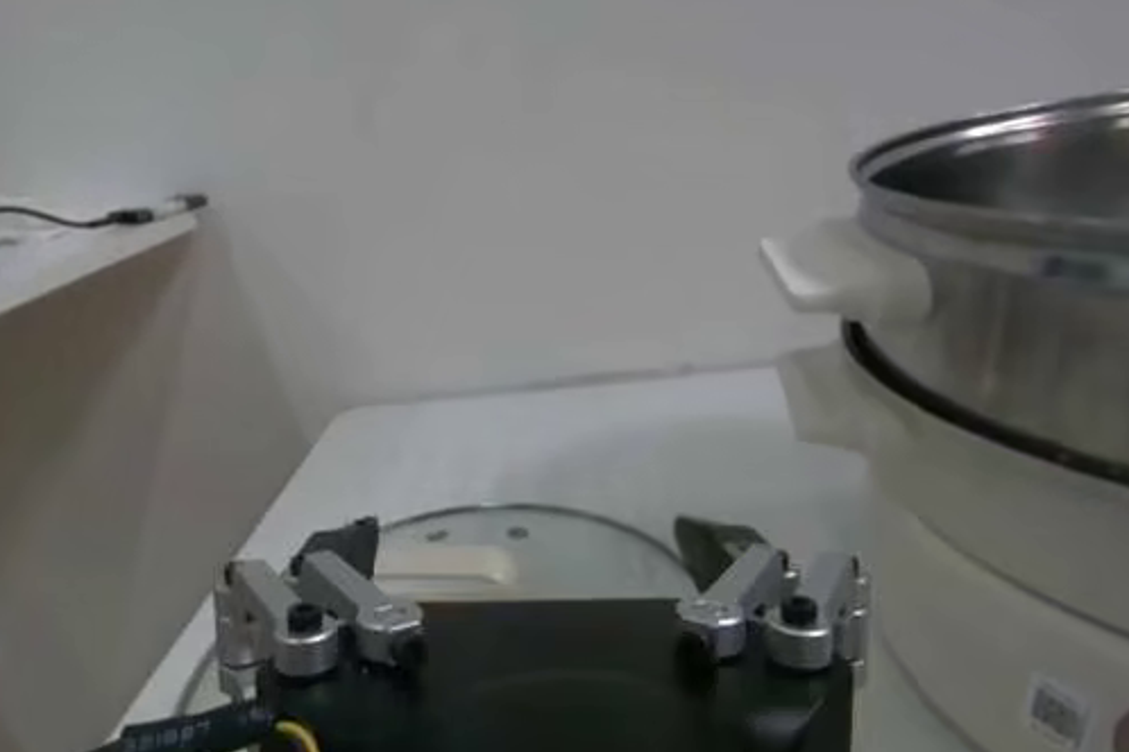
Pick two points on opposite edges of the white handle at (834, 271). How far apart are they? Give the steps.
Actual span ≈ 5.3 cm
Endpoints: (771, 271), (926, 271)
Span in the image = 926 - 771 = 155 px
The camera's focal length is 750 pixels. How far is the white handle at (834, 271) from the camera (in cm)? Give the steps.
Distance from the camera = focal length * actual span / span in the image = 750 * 5.3 / 155 = 25.6 cm
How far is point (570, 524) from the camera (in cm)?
47.6
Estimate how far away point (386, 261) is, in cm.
68.2
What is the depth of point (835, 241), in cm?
29.8
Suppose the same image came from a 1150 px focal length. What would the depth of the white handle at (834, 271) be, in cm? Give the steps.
Distance from the camera = focal length * actual span / span in the image = 1150 * 5.3 / 155 = 39.3 cm
